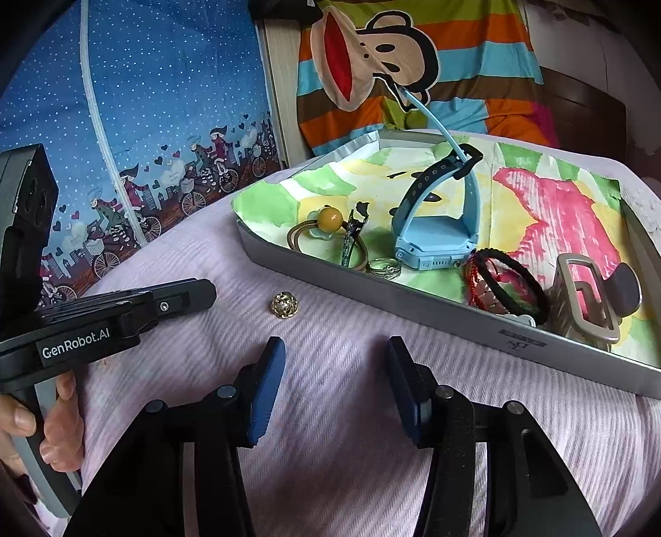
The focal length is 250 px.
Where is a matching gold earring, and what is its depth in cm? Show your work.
Pixel: (282, 306)
Opposite edges: (271, 311), (296, 299)
Apparent span = √((296 − 271)² + (311 − 299)²) = 28 px
Physical span ≈ 1.5 cm
Distance from the camera = focal length × physical span ÷ apparent span = 250 × 1.5 ÷ 28 = 13.4 cm
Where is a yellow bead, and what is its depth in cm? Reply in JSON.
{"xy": [329, 218], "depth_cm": 16.7}
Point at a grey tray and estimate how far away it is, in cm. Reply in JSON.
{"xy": [413, 306], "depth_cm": 10.9}
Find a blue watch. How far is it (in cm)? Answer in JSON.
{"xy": [438, 231], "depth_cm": 14.3}
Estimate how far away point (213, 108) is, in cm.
67.6
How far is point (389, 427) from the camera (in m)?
0.088
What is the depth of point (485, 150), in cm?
22.4
